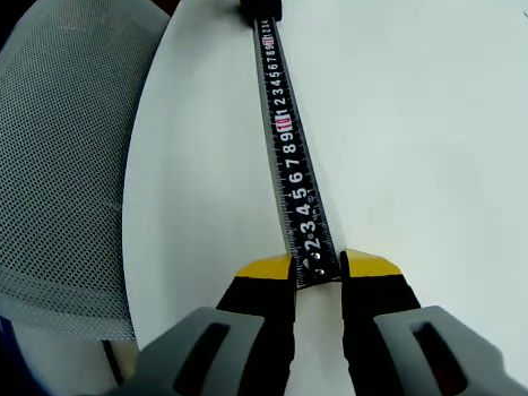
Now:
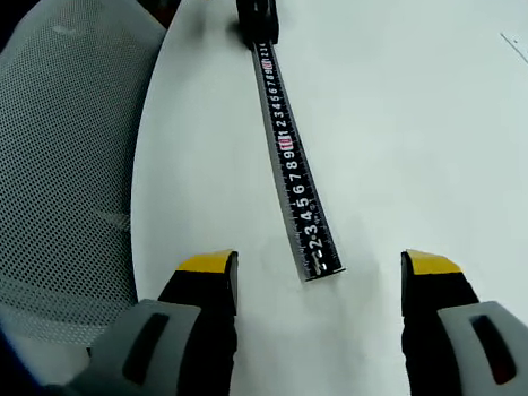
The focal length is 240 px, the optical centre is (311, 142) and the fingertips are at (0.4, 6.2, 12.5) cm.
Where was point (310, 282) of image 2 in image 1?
[303, 289]
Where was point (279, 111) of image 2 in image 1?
[279, 88]
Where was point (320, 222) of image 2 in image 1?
[319, 218]
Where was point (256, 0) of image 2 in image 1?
out of view
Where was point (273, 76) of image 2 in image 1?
[273, 51]
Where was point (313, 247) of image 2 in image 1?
[309, 248]
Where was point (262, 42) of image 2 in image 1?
[265, 19]
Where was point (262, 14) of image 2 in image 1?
out of view
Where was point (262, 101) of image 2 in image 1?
[260, 77]
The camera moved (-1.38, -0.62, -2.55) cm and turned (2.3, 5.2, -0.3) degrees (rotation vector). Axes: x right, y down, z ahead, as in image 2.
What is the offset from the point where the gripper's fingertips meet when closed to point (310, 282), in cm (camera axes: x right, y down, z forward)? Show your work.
In image 1: (303, 289)
Lens distortion: significant, but it mostly cancels in the depth
With the camera's turn undone = (303, 289) rotated by (-2.3, -5.2, 0.3) degrees = (280, 304)
Shift in x = 280 - 310 = -30 px
Pixels from centre = 280 - 311 = -31 px
Depth = (focal length * move right - pixels from centre * move ahead) / shift = (240 * (-1.38) - (-31) * (-2.55)) / (-30) = (-331.2 - 79.05) / (-30) = -410.25 / (-30) = 13.7 cm
Right of the camera: about -0.1 cm
Down from the camera: about 9.1 cm
Offset = (right, down, depth) - fingertips = (-0.1, 9.1, 13.7) - (0.4, 6.2, 12.5) = (-0.5, 2.9, 1.2) cm
Between the fingers? no
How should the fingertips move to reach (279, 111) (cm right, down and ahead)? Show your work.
In image 1: (279, 88)
Lens distortion: small
With the camera's turn undone = (279, 88) rotated by (-2.3, -5.2, 0.3) degrees = (257, 97)
Shift in x = 257 - 279 = -22 px
Pixels from centre = 257 - 311 = -54 px
Depth = (focal length * move right - pixels from centre * move ahead) / shift = (240 * (-1.38) - (-54) * (-2.55)) / (-22) = (-331.2 - 137.7) / (-22) = -468.9 / (-22) = 21.3 cm
Right of the camera = (x - centre x) * depth / focal length = (279 - 311) * 21.3 / 240 = -2.8 cm
Down from the camera = (y - centre y) * depth / focal length = (111 - 142) * 21.3 / 240 = -2.8 cm
Offset = (right, down, depth) - fingertips = (-2.8, -2.8, 21.3) - (0.4, 6.2, 12.5) = (-3.2, -9.0, 8.8) cm
Between the fingers? no
